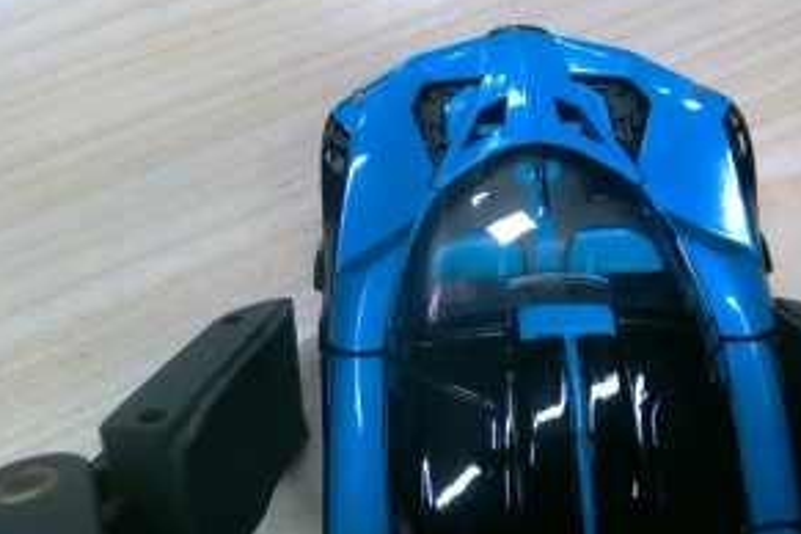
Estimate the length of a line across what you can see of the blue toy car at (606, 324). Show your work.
Actual size ~ 5.9 cm
Endpoints: (321, 330), (772, 322)
Apparent size = sqrt((772 - 321)**2 + (330 - 322)**2) = 451 px
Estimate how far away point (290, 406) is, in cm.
8.8
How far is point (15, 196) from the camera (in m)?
0.118
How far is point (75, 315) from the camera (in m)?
0.111
